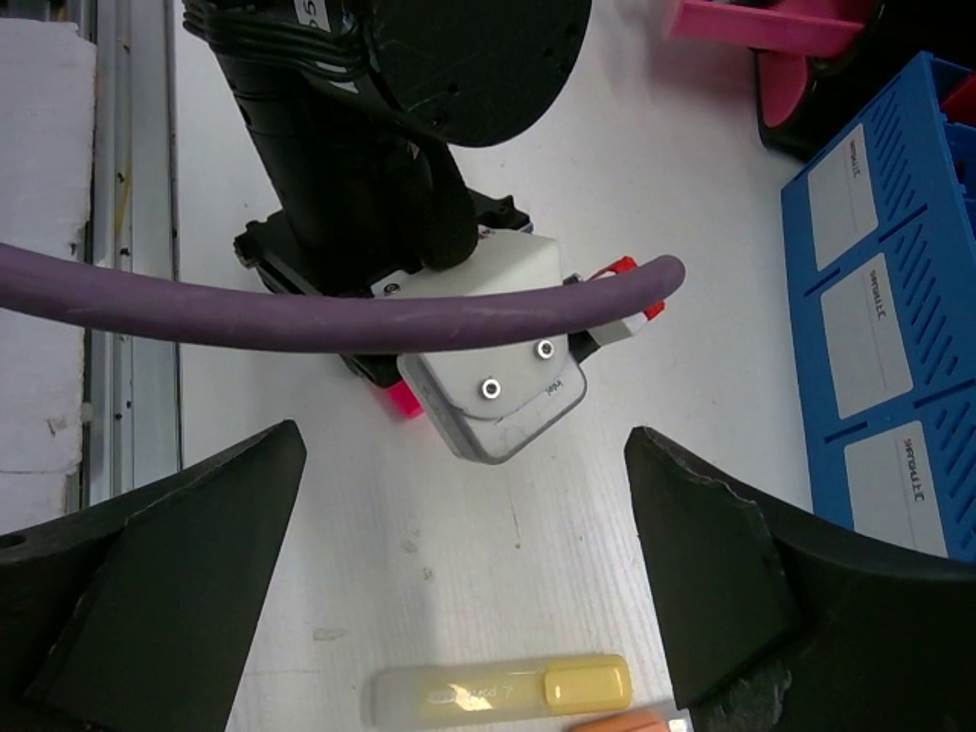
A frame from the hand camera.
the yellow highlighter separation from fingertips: 17 centimetres
